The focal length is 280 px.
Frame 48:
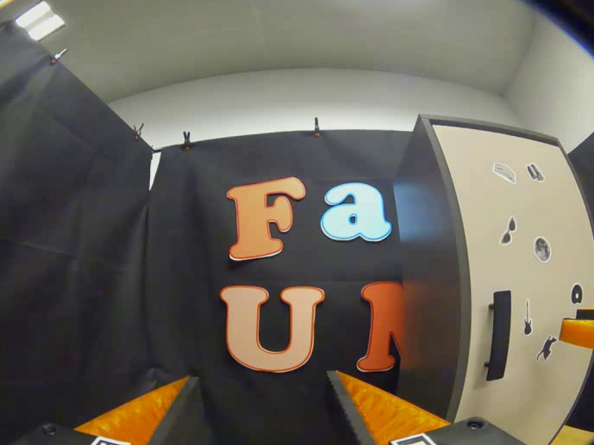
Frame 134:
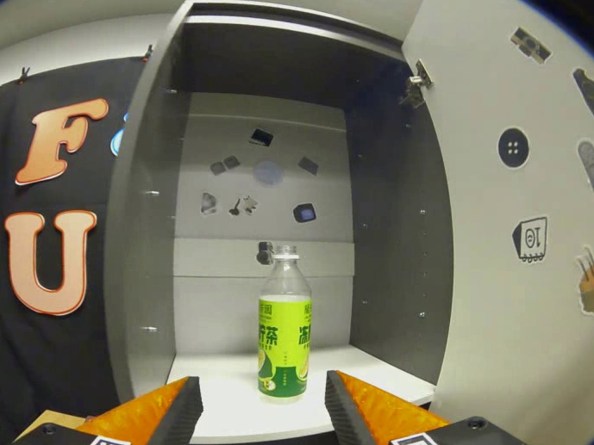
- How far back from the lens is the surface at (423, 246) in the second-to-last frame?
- about 528 millimeters
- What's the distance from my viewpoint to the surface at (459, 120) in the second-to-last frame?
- about 468 millimeters
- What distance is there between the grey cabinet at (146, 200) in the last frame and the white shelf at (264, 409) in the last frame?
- about 286 millimeters
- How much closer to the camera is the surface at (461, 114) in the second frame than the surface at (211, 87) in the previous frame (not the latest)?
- 1670 millimeters
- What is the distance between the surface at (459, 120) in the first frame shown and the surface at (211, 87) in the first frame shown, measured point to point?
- about 2065 millimeters
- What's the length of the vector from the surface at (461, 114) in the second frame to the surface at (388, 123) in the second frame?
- about 184 millimeters
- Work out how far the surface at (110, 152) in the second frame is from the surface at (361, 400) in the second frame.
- about 771 millimeters
